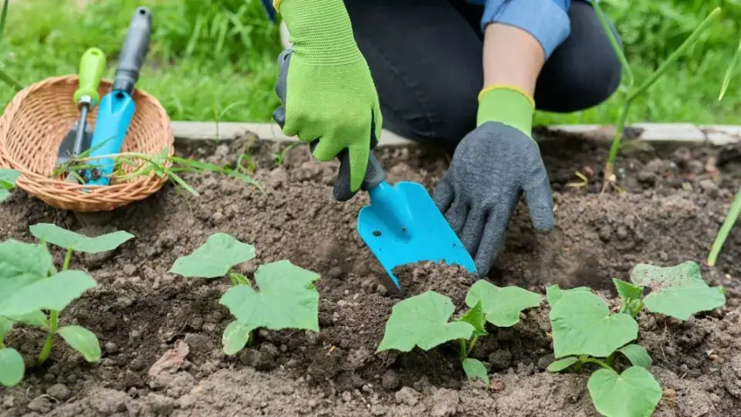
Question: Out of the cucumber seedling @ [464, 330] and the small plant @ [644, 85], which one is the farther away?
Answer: small plant

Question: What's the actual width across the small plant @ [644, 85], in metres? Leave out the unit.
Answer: 0.13

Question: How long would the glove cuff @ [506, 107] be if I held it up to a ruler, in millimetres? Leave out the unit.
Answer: 70

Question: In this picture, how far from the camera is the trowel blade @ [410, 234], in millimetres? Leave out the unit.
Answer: 1359

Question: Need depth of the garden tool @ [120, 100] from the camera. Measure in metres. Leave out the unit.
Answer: 1.50

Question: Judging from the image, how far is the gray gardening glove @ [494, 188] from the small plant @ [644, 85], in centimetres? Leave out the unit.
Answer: 24

